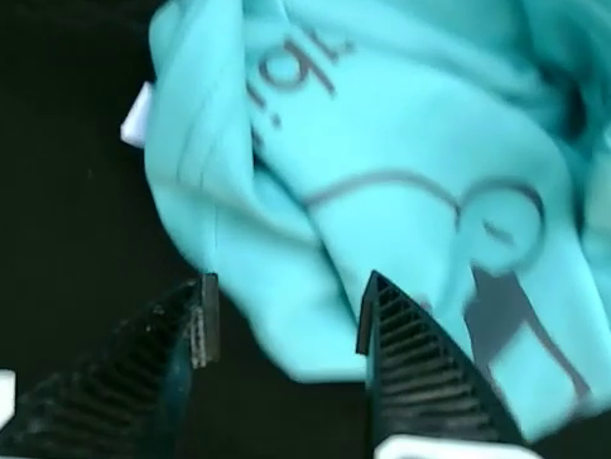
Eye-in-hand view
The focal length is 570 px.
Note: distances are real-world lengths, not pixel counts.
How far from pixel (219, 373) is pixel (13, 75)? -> 122 mm
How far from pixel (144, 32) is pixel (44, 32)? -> 30 mm
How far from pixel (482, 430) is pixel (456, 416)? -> 4 mm
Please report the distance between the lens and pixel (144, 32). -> 170 mm
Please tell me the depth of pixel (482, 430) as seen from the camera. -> 87 mm
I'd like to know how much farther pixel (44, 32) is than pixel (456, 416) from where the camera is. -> 78 mm
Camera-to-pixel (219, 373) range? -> 209 mm
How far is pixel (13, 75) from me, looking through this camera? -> 171 mm
